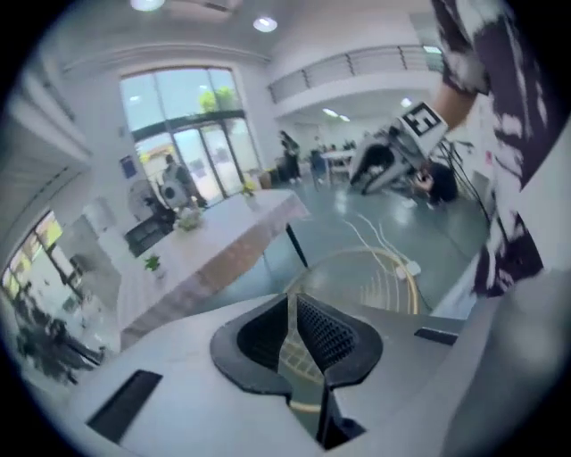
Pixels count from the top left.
In this picture, how far from the camera is the spot at pixel 242,239? Roughly is fine.
574 millimeters
Estimate the distance from the camera to the spot at pixel 166,269. Roughly is fine.
482 millimeters
What distance is there between the spot at pixel 361,168 and the spot at pixel 166,269? Roughly is fine.
805 millimeters
What distance is the spot at pixel 209,270 from the camera at? Roughly is fine.
465 millimeters
Tell me how far it is between the spot at pixel 242,239 and the spot at pixel 255,211. Roughly is fine.
254 millimeters
Can you tell me whether the spot at pixel 320,255 or the spot at pixel 255,211 is closer to the camera?
the spot at pixel 255,211
What's the camera depth reading for the spot at pixel 361,168? Roughly is fine.
223 millimeters
In this picture, how far from the camera is the spot at pixel 313,222? Roughly is fine.
1991 millimeters
